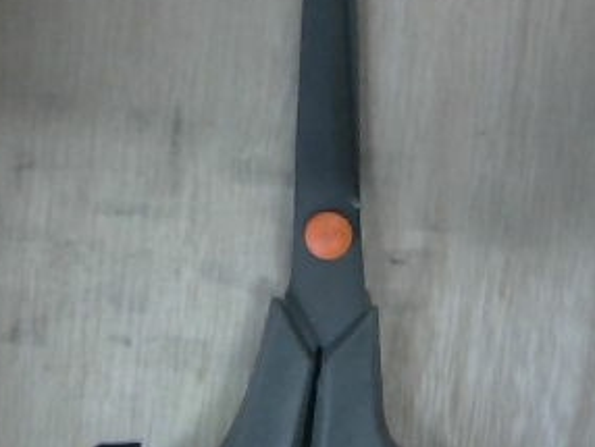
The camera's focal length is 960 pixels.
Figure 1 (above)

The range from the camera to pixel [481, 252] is 21.0 cm.
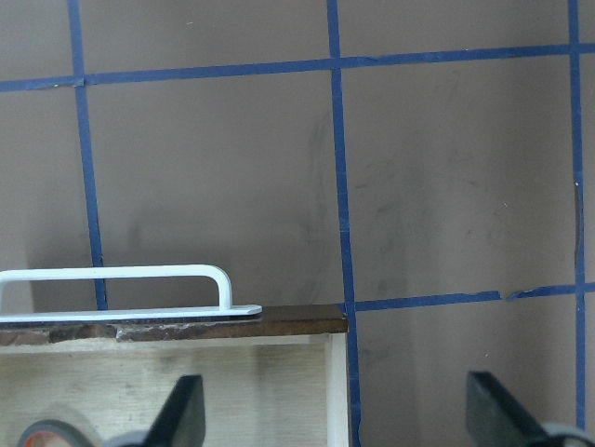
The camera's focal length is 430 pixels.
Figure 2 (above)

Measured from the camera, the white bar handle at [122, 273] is 42.3 cm away.
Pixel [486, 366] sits 44.5 cm from the camera.
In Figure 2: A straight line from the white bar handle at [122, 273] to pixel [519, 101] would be 42.9 cm long.
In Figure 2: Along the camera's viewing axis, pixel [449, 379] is 44.4 cm out.
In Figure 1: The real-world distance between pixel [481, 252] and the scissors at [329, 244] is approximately 3.4 cm.
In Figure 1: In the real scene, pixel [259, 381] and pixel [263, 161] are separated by 4.6 cm, point to point.
